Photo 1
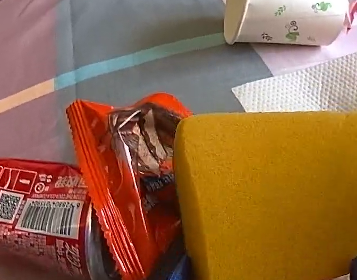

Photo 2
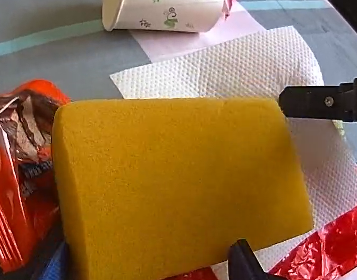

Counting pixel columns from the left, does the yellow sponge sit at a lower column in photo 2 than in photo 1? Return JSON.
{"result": "yes"}
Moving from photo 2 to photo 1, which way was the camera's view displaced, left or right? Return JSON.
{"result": "left"}
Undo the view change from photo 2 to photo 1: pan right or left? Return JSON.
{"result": "right"}
